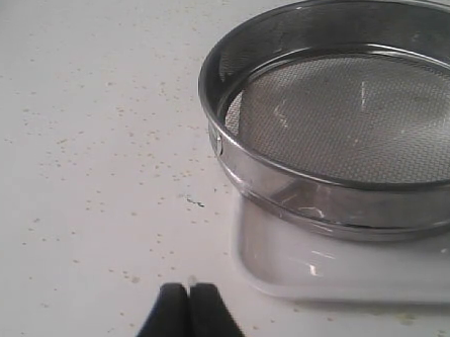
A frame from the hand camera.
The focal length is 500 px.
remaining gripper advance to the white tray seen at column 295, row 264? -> Approximately 14.6 centimetres.
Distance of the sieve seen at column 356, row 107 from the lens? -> It's roughly 34.5 centimetres from the lens.
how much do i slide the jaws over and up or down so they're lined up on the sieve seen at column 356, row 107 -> 11.9 centimetres right and 0.2 centimetres up to line up with the sieve seen at column 356, row 107.
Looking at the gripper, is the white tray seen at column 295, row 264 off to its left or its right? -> Right, judging by the image.
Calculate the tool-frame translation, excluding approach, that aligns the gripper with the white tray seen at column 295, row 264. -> To line the gripper up with the white tray seen at column 295, row 264 in its own frame, it should move 6.3 centimetres right and 6.7 centimetres down.
